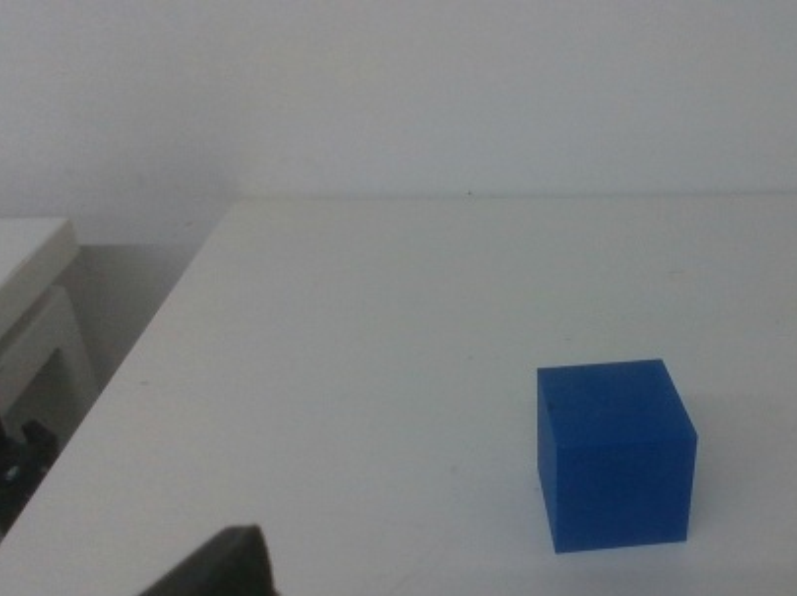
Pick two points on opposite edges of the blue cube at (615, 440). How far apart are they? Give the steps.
Actual span ≈ 6.9 cm
Edges: (609, 362), (624, 545)
Span in the image = √((624 - 609)² + (545 - 362)²) = 184 px
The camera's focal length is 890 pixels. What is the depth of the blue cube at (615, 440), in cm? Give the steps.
Depth = focal length · actual span / span in the image = 890 · 6.9 / 184 = 33.4 cm
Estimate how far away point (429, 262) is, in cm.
55.8
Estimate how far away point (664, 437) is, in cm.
30.8
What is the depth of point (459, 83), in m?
0.597
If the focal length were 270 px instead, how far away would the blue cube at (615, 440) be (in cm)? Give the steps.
Depth = focal length · actual span / span in the image = 270 · 6.9 / 184 = 10.1 cm
